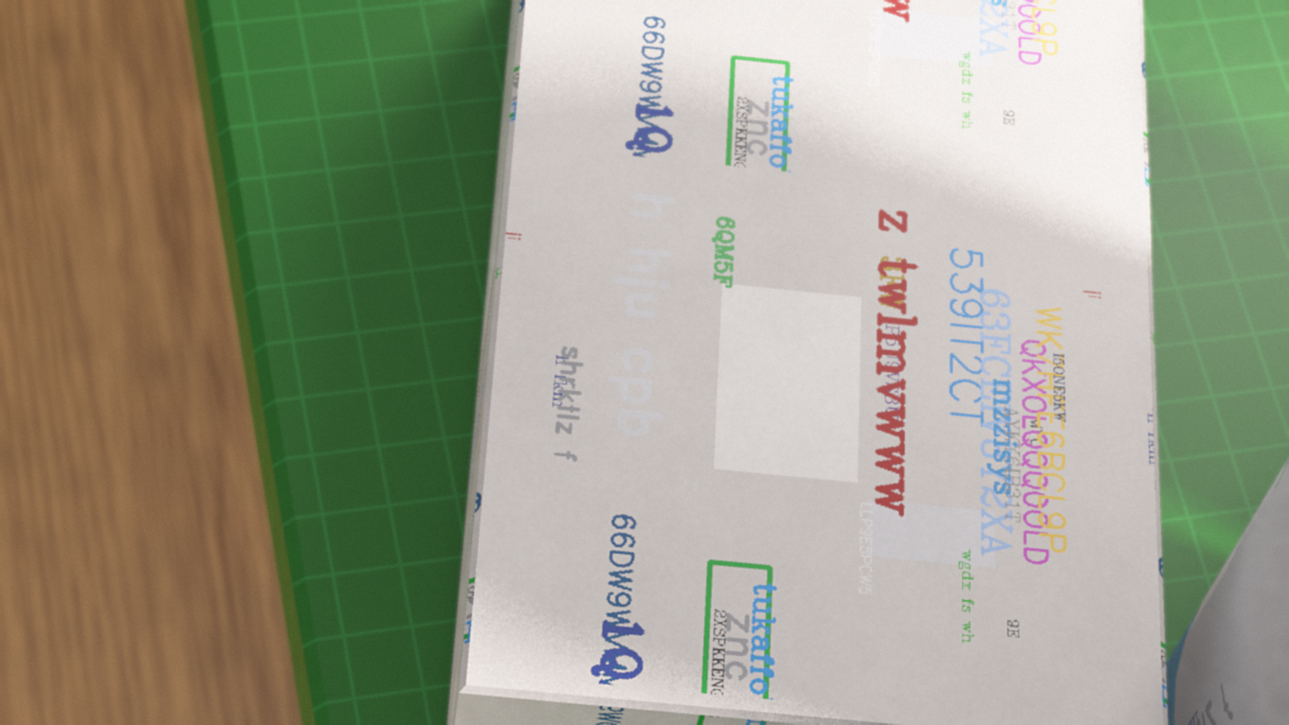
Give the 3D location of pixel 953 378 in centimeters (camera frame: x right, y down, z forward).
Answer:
(4.1, 0.2, 42.4)

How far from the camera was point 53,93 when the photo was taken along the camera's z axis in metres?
1.617

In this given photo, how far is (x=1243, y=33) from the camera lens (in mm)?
544

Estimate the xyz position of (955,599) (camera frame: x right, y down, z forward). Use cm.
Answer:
(4.0, 3.1, 40.7)

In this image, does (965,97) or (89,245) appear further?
(89,245)

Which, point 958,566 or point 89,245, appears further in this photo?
point 89,245

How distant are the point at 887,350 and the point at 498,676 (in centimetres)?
7.2

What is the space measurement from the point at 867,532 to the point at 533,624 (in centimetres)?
4.6

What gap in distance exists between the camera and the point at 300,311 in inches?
19.53

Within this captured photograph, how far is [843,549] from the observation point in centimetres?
40.9

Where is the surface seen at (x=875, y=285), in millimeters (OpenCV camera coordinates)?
(31, -10, 430)

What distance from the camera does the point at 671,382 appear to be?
41.9cm

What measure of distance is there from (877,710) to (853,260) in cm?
6.7

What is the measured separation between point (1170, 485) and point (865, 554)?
0.340 ft

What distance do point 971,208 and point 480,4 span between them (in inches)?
4.86

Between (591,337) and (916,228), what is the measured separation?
0.161ft

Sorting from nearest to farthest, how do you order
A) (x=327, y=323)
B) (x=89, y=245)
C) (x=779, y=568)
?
1. (x=779, y=568)
2. (x=327, y=323)
3. (x=89, y=245)

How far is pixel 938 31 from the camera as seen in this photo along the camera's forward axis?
45.2 centimetres

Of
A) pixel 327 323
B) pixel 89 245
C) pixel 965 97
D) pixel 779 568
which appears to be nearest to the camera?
pixel 779 568

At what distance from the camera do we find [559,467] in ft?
1.346

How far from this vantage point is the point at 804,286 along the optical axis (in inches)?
16.86

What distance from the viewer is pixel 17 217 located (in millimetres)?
1578

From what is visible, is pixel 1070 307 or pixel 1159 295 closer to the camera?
pixel 1070 307
